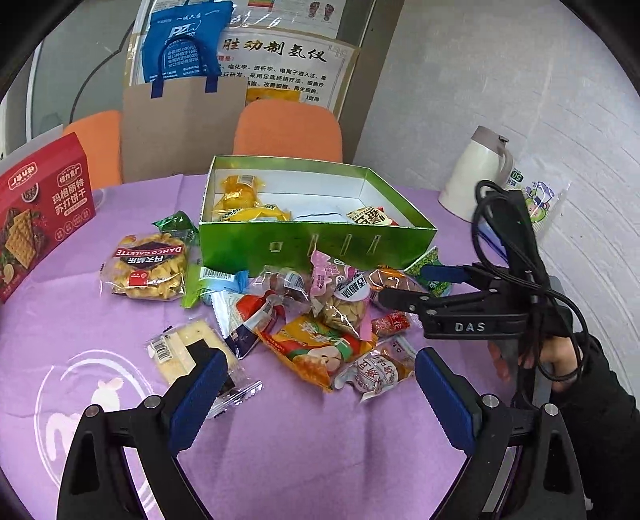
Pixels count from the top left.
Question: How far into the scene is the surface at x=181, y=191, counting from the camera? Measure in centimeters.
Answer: 35.8 centimetres.

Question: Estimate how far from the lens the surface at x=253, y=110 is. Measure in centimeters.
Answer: 57.7 centimetres.

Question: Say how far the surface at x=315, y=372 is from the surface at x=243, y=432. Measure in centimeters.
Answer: 7.0 centimetres.

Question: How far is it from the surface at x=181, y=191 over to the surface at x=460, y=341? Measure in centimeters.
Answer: 47.9 centimetres.

